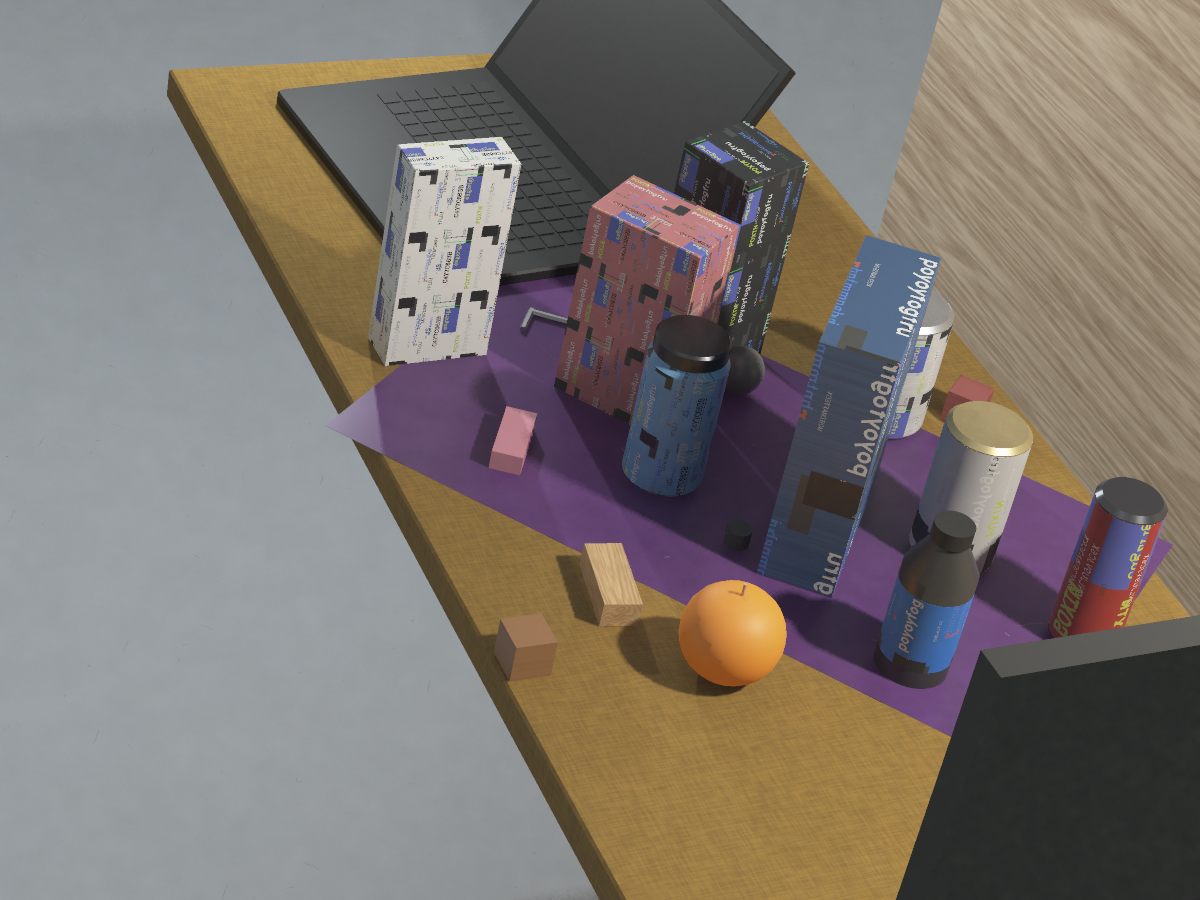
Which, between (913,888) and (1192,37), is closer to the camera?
(913,888)

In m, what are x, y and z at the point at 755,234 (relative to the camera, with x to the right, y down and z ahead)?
(0.122, -0.169, 2.158)

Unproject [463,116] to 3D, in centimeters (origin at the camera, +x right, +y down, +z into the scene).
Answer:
(-12.3, -29.9, 247.0)

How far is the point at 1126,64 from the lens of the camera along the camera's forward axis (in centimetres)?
252.3

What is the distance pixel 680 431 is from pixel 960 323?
85.0 cm

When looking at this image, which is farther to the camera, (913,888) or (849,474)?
(849,474)

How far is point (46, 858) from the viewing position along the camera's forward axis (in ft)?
9.220

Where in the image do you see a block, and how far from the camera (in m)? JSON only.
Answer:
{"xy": [513, 440], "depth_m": 2.086}

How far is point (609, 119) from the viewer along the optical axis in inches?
95.29

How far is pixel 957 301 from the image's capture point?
2829 mm

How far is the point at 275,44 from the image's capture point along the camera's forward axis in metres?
4.232

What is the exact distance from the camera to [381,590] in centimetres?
324.1

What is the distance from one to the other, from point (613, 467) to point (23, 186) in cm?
190.5

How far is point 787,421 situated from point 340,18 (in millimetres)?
2303

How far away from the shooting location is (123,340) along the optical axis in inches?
139.69

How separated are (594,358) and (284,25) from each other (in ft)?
7.456

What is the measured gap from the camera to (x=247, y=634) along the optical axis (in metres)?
3.137

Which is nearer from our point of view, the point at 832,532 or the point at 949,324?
the point at 832,532
